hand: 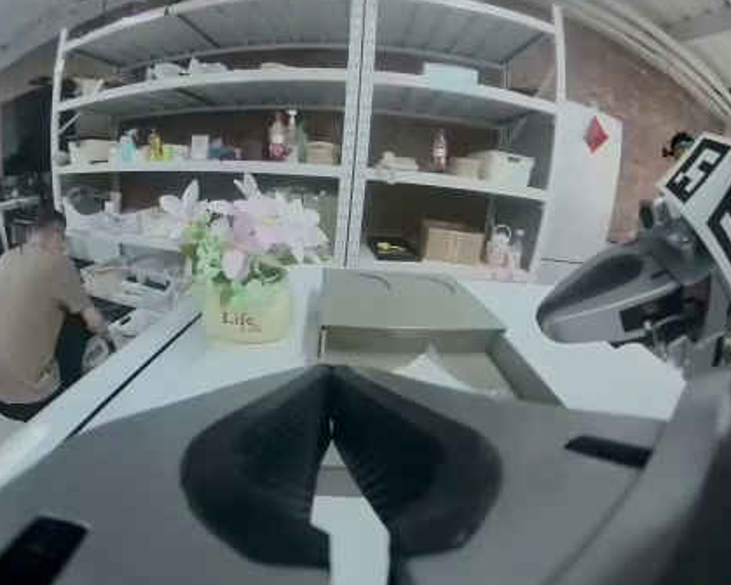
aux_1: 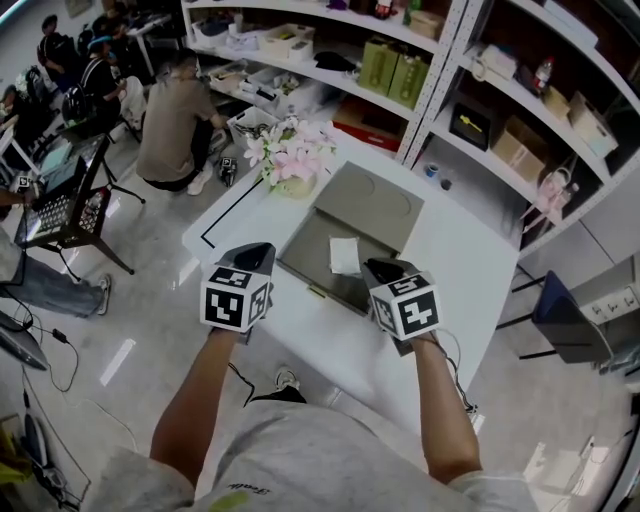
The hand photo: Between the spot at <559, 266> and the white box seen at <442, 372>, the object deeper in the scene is the spot at <559, 266>.
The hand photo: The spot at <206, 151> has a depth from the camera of 1042 millimetres.
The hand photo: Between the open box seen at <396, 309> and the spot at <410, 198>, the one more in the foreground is the open box seen at <396, 309>.
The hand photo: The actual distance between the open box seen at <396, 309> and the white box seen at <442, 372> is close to 94 millimetres.
